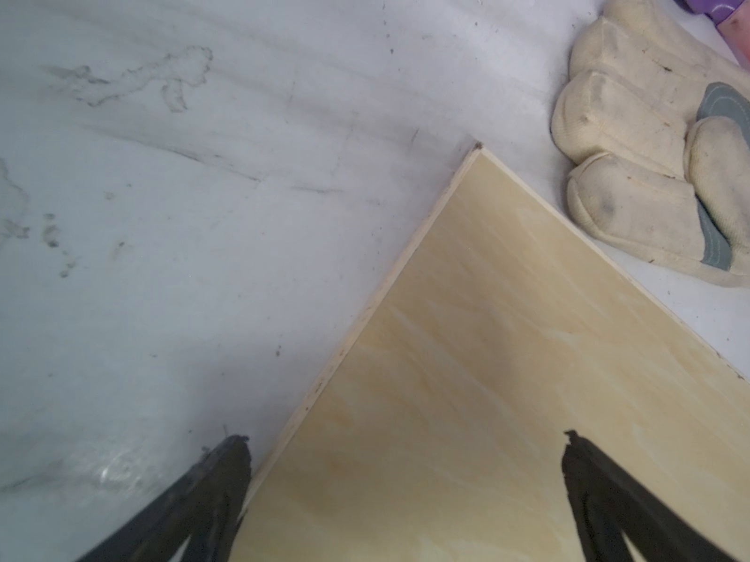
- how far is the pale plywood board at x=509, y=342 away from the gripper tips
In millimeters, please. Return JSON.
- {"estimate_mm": 56}
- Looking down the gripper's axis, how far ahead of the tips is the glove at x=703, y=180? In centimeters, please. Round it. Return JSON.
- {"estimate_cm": 10}
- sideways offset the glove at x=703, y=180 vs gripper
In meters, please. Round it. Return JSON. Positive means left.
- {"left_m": -0.15}
